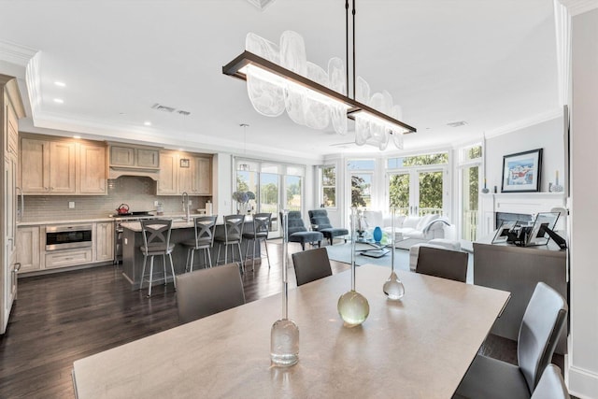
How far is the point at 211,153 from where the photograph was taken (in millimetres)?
6895

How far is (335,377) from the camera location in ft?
3.03

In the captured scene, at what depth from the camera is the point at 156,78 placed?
329 centimetres

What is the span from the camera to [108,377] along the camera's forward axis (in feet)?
2.97

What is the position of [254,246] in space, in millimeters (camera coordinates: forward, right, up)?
(5289, -826, -870)

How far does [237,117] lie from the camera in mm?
4883

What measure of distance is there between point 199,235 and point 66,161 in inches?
121

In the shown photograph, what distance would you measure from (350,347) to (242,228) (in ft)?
12.8

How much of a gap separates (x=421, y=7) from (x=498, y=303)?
6.70 ft

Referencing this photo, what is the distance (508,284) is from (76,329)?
13.5ft

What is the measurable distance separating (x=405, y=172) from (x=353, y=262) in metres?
7.36

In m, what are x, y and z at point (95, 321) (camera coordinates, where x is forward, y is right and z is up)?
(2.92, -2.09, -1.26)

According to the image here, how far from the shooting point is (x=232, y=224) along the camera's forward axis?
183 inches

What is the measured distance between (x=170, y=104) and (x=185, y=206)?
2937 millimetres

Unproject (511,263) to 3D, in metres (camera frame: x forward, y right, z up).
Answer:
(2.60, 1.95, -0.58)

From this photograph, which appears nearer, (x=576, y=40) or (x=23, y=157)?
(x=576, y=40)

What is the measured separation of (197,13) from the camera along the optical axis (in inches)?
85.3

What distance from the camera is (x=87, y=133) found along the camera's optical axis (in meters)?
4.96

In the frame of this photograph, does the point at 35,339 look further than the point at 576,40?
Yes

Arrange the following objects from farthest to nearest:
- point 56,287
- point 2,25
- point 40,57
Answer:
point 56,287 > point 40,57 > point 2,25

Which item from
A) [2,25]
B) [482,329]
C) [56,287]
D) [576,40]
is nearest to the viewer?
[482,329]

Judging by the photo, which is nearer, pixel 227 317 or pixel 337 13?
pixel 227 317

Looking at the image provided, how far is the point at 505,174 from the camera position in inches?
215
